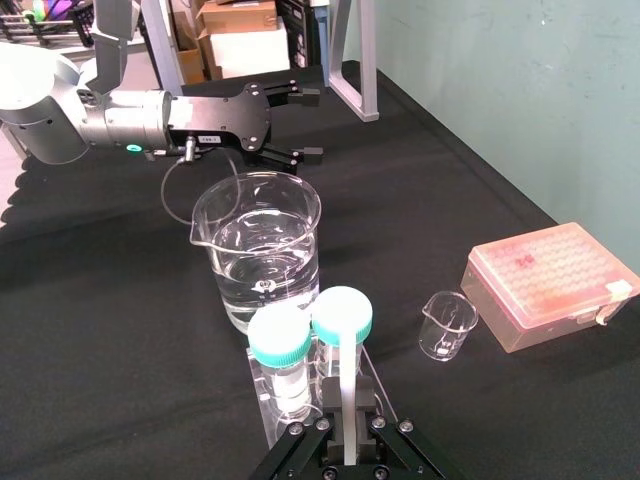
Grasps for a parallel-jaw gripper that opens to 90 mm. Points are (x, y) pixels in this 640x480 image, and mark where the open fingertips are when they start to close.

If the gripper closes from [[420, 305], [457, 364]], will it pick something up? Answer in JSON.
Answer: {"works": true}

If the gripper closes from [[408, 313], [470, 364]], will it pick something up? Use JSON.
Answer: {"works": true}

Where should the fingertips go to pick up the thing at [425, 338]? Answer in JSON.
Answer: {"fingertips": [[408, 314], [481, 345]]}

